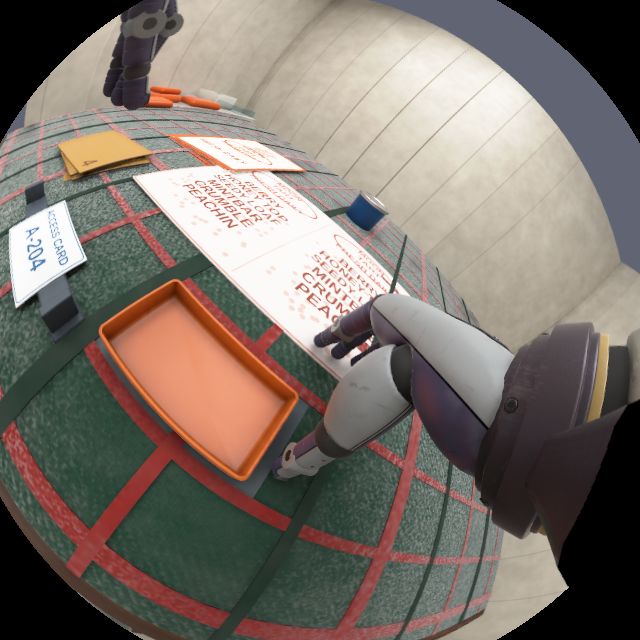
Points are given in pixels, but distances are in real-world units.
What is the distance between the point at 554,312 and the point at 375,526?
7.722 feet

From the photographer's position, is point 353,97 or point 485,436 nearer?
point 485,436

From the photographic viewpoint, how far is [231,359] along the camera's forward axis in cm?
16.5

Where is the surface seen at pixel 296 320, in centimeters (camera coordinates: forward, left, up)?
(23.8, 2.5, -0.1)

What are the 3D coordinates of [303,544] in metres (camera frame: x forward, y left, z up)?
(0.108, 0.013, -0.177)

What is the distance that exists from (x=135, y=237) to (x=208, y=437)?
0.215 m

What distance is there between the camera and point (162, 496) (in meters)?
0.083

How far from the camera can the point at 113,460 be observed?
0.249 feet

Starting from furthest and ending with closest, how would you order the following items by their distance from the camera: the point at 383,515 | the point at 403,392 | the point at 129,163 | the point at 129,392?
the point at 129,163 → the point at 383,515 → the point at 129,392 → the point at 403,392

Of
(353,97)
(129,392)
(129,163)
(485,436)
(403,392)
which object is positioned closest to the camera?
(485,436)

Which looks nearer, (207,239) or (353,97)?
(207,239)

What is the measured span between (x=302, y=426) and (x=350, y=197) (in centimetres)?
80.5

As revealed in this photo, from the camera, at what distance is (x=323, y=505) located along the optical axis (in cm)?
13.9

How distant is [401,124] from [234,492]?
6.338 ft

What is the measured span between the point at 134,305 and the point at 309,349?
168 mm

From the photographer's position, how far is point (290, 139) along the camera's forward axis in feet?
4.698

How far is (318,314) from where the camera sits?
0.865ft

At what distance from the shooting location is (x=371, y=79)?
90.9cm

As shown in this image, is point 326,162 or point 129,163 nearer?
point 129,163

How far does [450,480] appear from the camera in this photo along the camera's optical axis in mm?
228

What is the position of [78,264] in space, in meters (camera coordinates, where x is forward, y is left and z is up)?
(0.109, 0.221, 0.051)

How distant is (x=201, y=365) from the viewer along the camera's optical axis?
0.148 metres

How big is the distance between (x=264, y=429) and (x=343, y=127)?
1930mm
